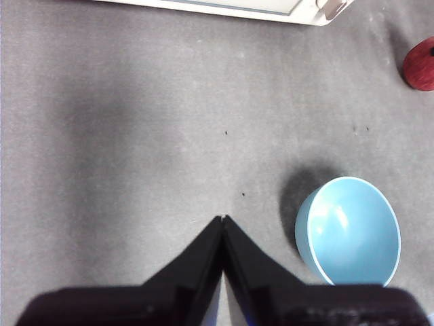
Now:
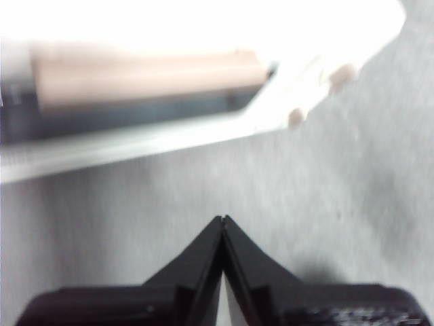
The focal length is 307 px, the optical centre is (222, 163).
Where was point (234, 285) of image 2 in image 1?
on the gripper
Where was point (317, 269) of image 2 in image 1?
[323, 167]
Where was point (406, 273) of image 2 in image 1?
[409, 195]
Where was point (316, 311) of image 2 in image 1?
on the gripper
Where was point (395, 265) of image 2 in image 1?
[399, 185]
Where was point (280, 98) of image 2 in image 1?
out of view
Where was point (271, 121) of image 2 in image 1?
[308, 10]
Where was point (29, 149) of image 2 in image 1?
out of view
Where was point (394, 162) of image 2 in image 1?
[420, 95]
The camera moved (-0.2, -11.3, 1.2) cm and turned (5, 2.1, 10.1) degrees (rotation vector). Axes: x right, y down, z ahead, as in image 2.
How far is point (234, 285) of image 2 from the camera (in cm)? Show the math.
Match in image 1: it moves with the camera, so can't triangulate
Depth ≈ 9.6 cm
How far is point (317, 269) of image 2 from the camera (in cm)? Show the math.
Match in image 1: (323, 167)
Lens distortion: small
With the camera's turn undone = (323, 167) rotated by (-5, -2.1, -10.1) degrees = (312, 177)
Shift in y = 177 - 269 = -92 px
Pixels from centre = 177 - 163 = 14 px
Depth = (focal length · move down - pixels from centre · move ahead) / shift = (307 · (-11.3) - 14 · 1.2) / (-92) = (-3469.1 - 16.8) / (-92) = -3485.9 / (-92) = 37.9 cm
